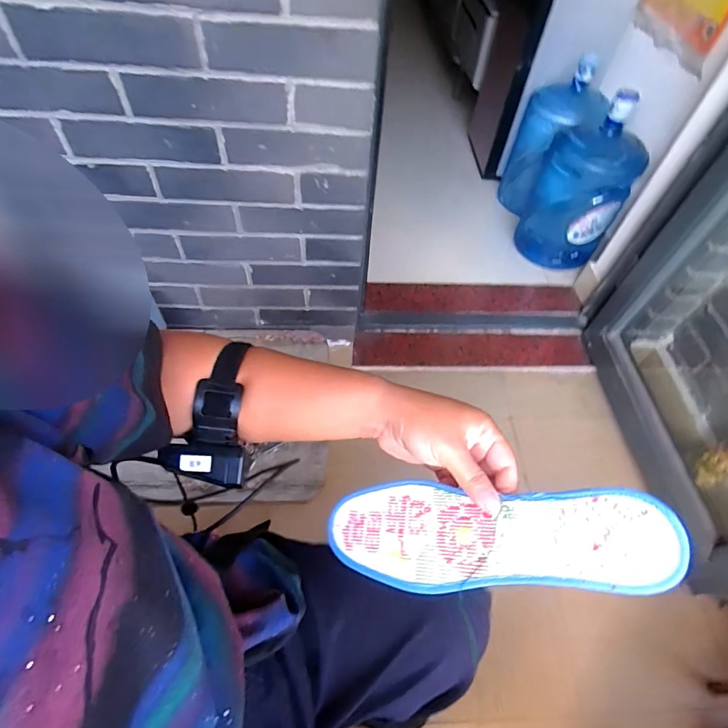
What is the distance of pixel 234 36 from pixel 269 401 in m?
0.513

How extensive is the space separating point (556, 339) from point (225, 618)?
1261mm

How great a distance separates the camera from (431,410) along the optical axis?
337mm

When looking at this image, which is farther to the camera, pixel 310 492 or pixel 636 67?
pixel 636 67

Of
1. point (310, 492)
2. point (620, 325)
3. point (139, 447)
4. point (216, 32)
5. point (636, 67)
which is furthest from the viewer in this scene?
point (636, 67)

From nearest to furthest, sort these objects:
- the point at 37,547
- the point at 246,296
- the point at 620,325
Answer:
the point at 37,547, the point at 246,296, the point at 620,325

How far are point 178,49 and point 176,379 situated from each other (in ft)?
1.574

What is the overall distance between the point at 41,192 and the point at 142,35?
0.348 meters

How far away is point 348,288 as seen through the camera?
3.117ft

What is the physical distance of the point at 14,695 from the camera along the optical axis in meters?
0.146

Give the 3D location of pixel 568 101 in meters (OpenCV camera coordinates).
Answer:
(0.675, -0.867, 1.392)

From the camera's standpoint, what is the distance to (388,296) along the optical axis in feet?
4.376

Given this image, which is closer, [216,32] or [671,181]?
[216,32]

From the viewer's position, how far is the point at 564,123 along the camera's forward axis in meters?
1.271

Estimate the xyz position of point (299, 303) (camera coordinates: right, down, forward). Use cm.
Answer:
(-15.0, -14.1, 98.2)

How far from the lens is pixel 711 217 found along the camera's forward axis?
0.858m

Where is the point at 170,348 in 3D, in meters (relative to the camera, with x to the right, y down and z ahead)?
(-0.167, -0.013, 0.364)

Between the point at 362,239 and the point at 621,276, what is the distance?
76.8 centimetres

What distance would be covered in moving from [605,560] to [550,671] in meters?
0.763

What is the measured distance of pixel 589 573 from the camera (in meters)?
0.267

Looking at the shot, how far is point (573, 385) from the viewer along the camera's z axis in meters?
1.194

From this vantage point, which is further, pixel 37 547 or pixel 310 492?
pixel 310 492

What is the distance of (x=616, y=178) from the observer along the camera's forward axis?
123.1 centimetres
